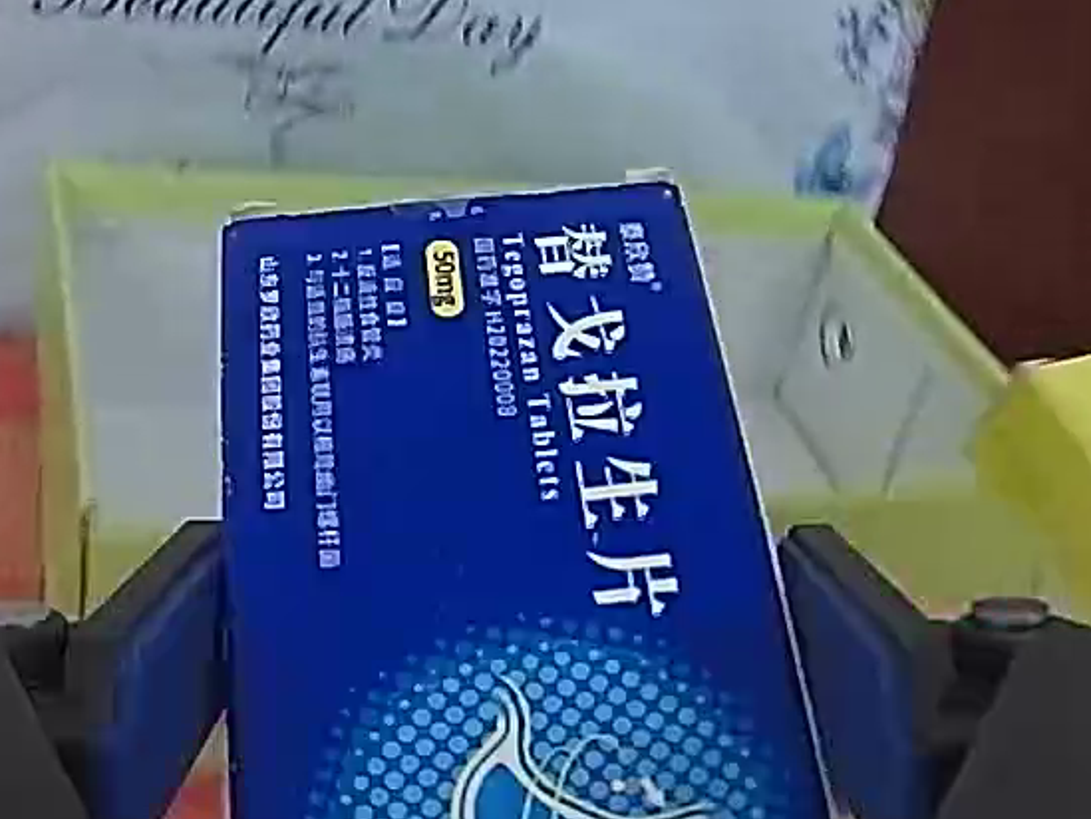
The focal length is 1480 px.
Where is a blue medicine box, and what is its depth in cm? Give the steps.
Pixel: (519, 597)
Opposite edges: (227, 597), (777, 578)
Size in the image = sqrt((777 - 227)^2 + (597 - 578)^2) = 550 px
Real size ≈ 4.9 cm
Depth = focal length * real size / size in the image = 1480 * 4.9 / 550 = 13.2 cm
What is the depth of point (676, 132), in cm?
54.4
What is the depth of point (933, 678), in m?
0.102
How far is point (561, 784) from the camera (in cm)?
11.5
